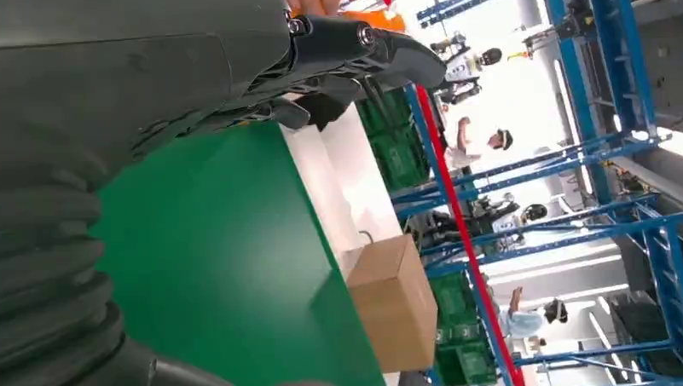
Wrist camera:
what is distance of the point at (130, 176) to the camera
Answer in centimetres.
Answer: 35.9 centimeters
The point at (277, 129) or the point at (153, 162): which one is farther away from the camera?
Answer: the point at (277, 129)
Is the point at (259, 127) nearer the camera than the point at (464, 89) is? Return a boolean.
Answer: true
